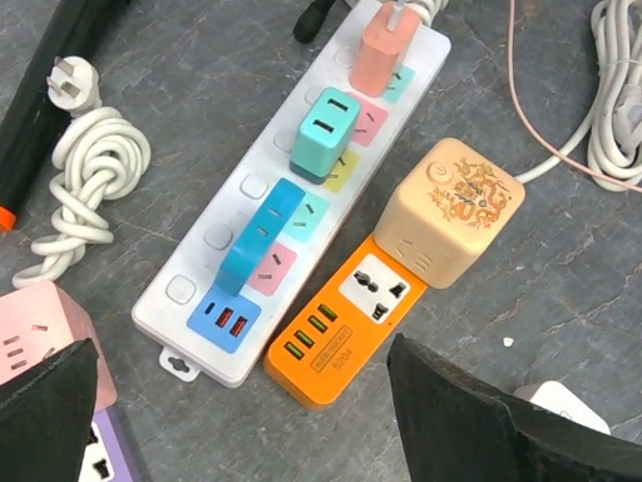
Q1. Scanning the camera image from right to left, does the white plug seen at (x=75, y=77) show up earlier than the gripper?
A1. no

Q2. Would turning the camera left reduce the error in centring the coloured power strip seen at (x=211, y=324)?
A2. yes

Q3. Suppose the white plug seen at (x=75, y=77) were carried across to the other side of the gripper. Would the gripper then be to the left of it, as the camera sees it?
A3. yes

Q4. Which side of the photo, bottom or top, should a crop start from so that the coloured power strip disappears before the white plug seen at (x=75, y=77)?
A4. bottom

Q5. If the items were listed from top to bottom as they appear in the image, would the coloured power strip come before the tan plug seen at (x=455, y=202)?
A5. no

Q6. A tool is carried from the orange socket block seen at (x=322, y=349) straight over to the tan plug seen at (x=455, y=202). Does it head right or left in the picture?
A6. right

